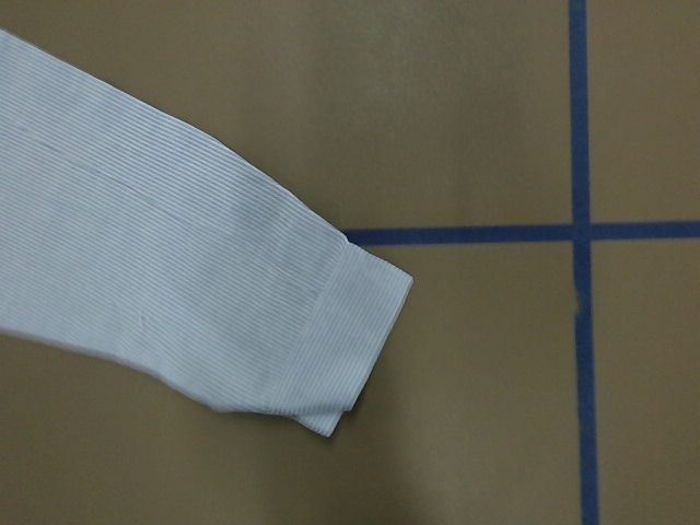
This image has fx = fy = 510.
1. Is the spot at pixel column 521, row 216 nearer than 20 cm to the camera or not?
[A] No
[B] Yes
[A] No
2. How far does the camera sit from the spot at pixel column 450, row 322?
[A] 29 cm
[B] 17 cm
[A] 29 cm
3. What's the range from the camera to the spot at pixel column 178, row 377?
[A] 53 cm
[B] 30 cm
[B] 30 cm
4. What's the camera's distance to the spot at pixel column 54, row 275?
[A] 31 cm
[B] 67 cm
[A] 31 cm
